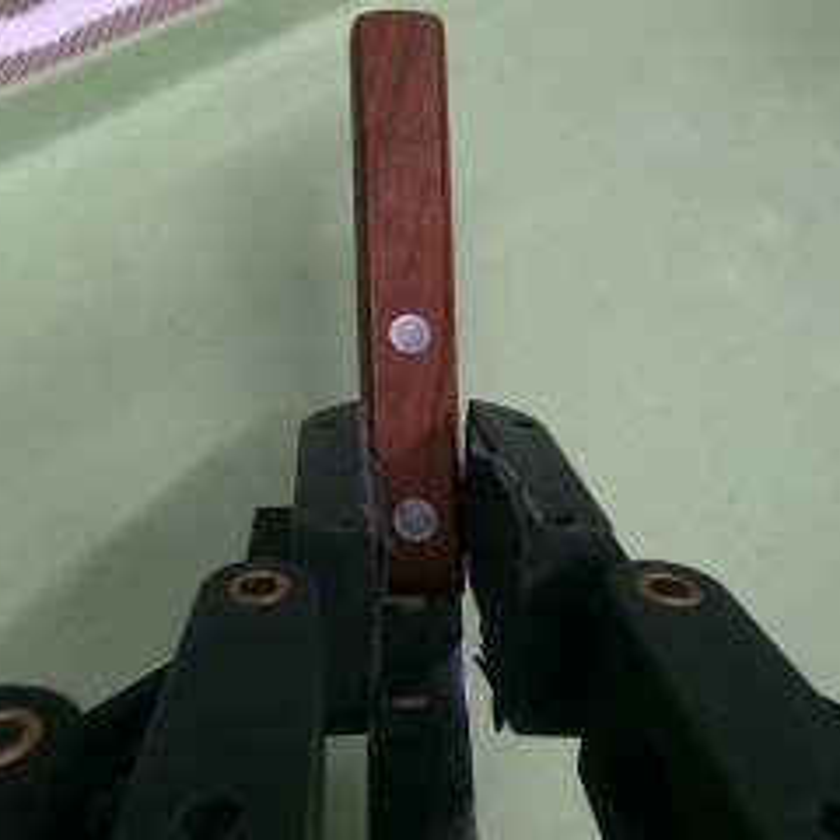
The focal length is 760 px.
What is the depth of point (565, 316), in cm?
16.7
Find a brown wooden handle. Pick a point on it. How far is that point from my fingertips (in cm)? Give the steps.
Where the fingertips would meet: at (415, 471), depth ≈ 11.4 cm
Brown wooden handle: at (397, 82), depth ≈ 9.9 cm
Ahead = object depth - fingertip depth = 9.9 - 11.4 = -1.5 cm
Right of the fingertips ≈ -0.3 cm
Down from the fingertips ≈ -5.2 cm
Total distance = √(ahead² + right² + down²) = √((-1.5)² + (-0.3)² + (-5.2)²) = 5.4 cm
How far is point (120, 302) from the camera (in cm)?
14.2
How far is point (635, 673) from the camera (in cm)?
6.2
